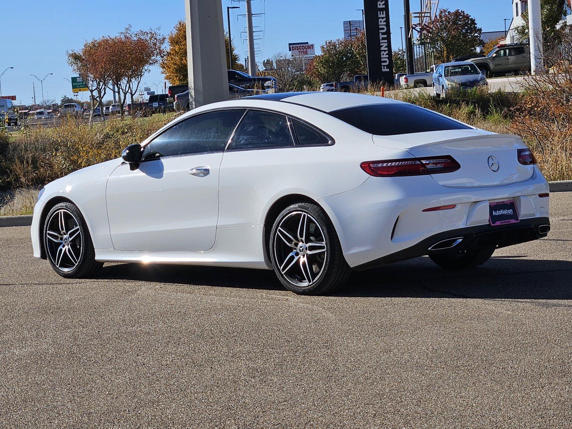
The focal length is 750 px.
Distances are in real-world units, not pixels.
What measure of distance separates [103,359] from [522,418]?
2.39 meters

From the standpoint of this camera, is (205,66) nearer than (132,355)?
No

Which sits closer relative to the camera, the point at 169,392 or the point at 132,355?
the point at 169,392

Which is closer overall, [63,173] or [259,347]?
[259,347]

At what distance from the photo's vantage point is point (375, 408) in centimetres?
340

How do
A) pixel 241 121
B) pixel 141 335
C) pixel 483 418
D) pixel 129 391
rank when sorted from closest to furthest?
pixel 483 418, pixel 129 391, pixel 141 335, pixel 241 121

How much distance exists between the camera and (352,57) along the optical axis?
7444 centimetres

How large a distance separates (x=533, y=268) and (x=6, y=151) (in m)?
14.4

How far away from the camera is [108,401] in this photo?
3.68m

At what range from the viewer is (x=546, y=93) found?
14.3 m

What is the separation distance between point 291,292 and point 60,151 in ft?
40.2

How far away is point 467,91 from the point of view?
882 inches

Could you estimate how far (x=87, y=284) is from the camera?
677 cm

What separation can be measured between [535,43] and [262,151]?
79.2 feet

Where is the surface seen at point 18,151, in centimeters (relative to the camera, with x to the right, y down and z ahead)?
(-623, -146, 1734)

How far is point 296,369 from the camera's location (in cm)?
400

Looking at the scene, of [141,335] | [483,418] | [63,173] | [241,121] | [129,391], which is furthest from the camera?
[63,173]

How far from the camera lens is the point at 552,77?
556 inches

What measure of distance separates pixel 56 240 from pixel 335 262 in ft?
10.2

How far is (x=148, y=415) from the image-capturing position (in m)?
3.46

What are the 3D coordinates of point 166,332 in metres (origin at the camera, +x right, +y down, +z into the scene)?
(-0.78, 0.77, 4.90)

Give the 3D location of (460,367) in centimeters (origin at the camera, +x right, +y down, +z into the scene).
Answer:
(91, 79, 388)

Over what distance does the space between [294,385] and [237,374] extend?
0.37 meters
